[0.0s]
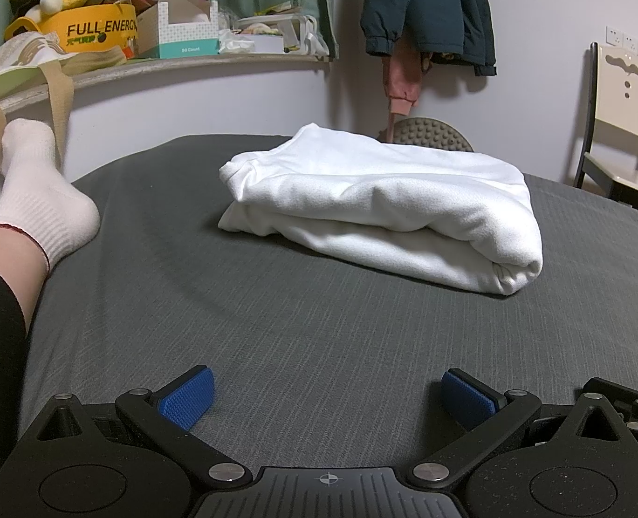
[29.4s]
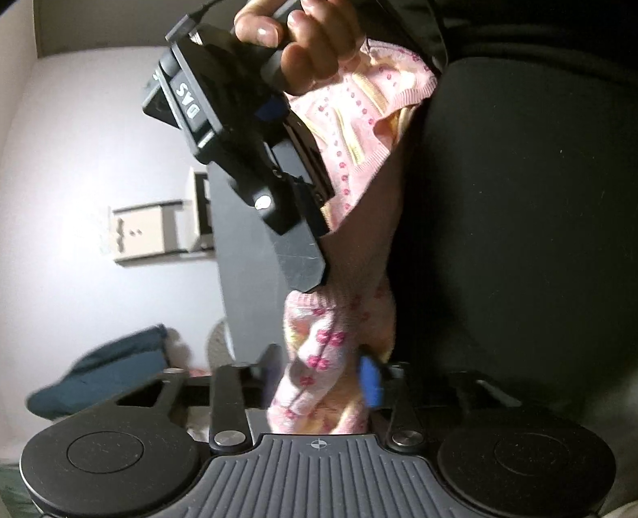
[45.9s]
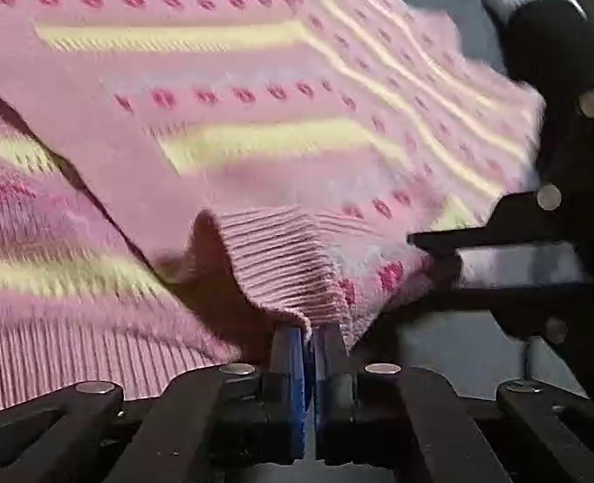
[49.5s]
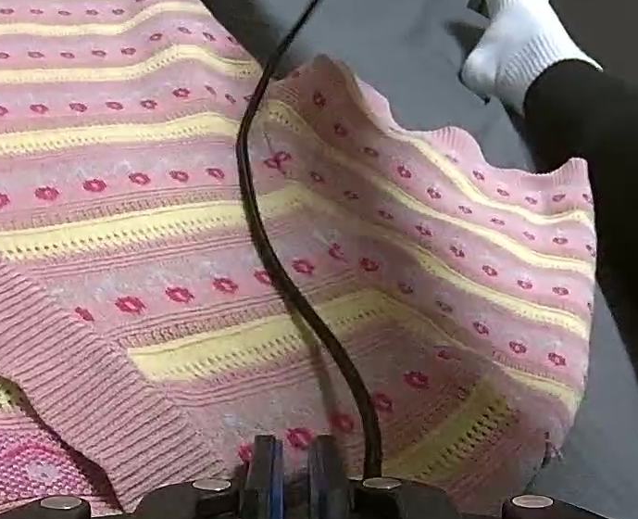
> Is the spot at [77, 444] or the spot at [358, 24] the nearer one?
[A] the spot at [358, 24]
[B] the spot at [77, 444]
B
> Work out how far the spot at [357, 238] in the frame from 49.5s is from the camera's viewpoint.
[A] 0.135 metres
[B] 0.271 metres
B
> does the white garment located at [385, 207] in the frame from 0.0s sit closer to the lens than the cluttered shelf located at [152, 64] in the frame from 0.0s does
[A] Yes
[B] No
A
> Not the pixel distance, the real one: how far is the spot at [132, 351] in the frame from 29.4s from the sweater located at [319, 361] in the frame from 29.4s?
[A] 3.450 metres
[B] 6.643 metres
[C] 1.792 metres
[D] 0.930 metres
C
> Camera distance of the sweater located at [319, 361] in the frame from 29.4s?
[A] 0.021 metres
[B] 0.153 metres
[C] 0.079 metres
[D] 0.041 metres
B
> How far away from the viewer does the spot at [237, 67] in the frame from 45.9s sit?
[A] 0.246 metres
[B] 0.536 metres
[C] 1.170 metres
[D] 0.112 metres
A
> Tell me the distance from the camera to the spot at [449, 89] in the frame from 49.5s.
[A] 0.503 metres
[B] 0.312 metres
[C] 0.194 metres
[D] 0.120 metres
A
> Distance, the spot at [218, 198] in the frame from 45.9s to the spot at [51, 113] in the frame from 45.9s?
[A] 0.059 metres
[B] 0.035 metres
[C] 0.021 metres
A
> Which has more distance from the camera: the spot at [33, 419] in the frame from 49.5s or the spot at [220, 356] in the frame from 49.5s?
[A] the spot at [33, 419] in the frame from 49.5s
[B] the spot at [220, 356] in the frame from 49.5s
B
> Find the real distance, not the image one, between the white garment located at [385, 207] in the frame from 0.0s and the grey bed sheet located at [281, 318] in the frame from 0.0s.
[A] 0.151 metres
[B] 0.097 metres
B
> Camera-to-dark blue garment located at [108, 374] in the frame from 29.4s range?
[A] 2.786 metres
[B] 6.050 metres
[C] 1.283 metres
C
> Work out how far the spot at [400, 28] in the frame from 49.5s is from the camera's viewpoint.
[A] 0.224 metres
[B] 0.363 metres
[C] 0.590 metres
C
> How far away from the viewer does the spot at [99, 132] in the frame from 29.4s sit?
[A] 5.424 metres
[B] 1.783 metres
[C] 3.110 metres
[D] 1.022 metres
B
